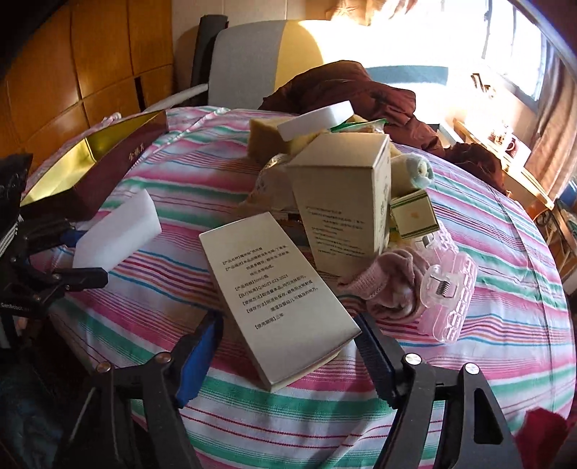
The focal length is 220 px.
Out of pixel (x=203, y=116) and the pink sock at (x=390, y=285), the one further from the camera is pixel (x=203, y=116).
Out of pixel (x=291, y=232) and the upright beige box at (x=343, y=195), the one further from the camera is pixel (x=291, y=232).
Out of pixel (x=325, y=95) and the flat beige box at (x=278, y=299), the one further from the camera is pixel (x=325, y=95).
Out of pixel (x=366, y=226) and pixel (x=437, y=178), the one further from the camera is pixel (x=437, y=178).
